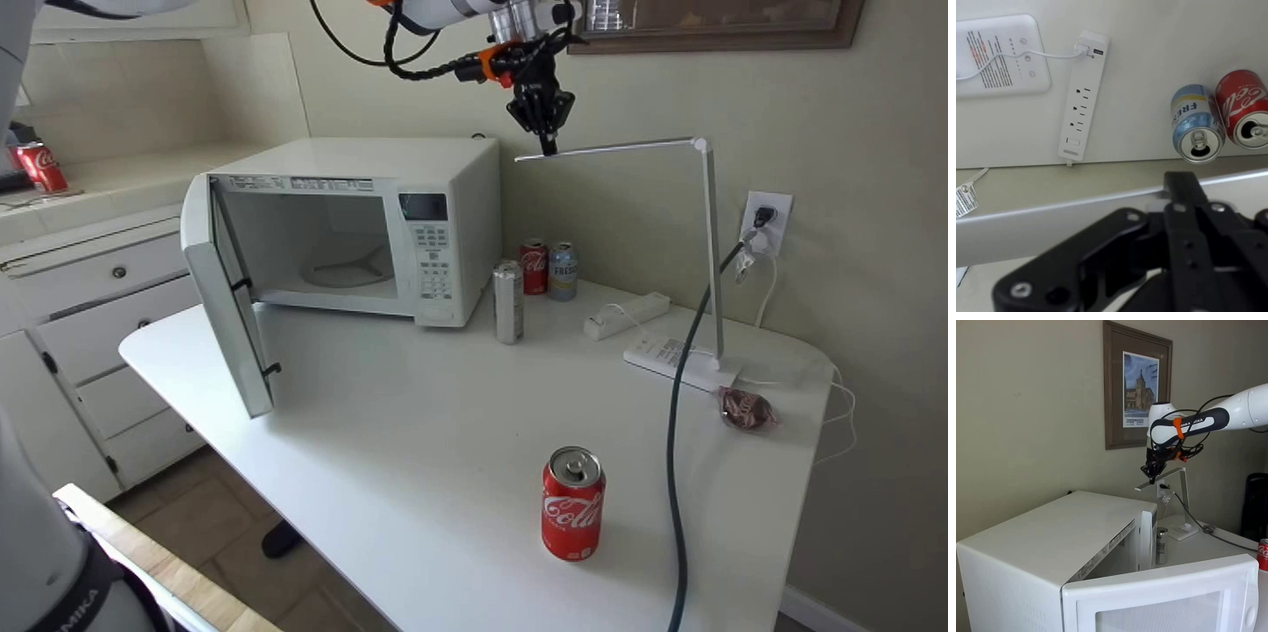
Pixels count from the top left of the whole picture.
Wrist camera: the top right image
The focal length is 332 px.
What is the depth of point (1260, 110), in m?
0.383
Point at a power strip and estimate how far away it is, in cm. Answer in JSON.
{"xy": [1084, 97], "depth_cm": 49.1}
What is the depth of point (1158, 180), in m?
0.547
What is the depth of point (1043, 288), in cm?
8.6
